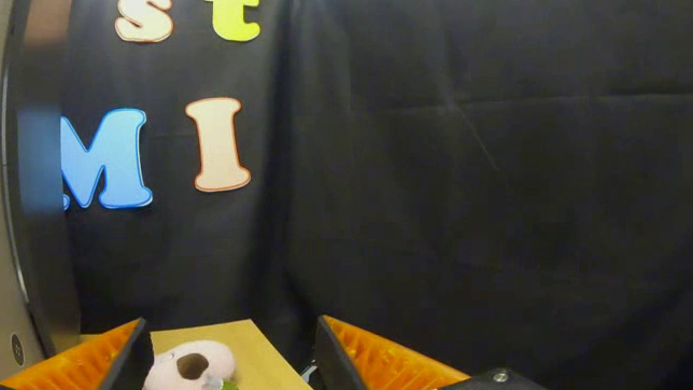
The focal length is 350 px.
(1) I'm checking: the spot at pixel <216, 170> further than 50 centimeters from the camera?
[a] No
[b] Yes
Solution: b
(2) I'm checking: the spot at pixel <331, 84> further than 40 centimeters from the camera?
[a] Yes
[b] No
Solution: a
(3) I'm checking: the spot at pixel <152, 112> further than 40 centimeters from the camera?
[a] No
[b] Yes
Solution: b
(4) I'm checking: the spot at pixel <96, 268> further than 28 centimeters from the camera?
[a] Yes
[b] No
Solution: a
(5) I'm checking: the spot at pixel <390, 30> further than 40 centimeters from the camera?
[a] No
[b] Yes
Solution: b
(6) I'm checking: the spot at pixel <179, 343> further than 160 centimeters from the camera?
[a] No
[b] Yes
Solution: a
